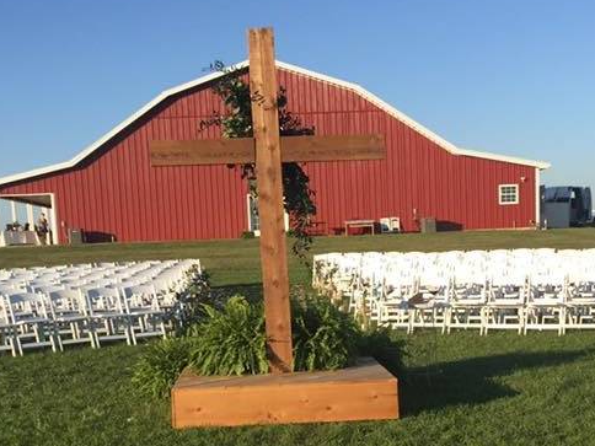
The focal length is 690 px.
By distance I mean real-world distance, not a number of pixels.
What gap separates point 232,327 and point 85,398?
1698mm

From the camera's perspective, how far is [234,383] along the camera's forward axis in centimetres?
536

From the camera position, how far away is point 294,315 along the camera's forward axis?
607 centimetres

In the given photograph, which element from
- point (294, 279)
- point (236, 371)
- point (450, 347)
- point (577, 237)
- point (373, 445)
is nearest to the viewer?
point (373, 445)

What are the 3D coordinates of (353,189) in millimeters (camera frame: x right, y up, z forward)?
(2660, 1577, 32882)

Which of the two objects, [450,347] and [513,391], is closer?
[513,391]

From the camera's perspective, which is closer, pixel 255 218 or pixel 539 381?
pixel 539 381

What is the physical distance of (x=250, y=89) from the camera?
608 centimetres

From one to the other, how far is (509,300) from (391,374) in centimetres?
465

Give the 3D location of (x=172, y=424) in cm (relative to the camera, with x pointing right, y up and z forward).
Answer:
(-96, -156, 530)

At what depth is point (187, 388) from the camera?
17.3 feet

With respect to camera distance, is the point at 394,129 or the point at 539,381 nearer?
the point at 539,381

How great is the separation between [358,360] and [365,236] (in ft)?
79.4

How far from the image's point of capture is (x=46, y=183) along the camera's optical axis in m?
31.9

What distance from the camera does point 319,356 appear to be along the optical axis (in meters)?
5.77

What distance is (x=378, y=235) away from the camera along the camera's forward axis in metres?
31.0

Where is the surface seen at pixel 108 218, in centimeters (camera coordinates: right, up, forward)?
(-881, 23, 3228)

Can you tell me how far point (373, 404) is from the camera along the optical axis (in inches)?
209

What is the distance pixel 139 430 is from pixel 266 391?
3.35 ft

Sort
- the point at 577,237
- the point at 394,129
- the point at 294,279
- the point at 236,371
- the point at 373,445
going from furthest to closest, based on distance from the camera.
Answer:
the point at 394,129 > the point at 577,237 > the point at 294,279 > the point at 236,371 > the point at 373,445

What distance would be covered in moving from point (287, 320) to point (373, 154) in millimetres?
1543

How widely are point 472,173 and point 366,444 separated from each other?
29823 mm

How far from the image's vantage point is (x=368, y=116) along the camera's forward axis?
32.9 meters
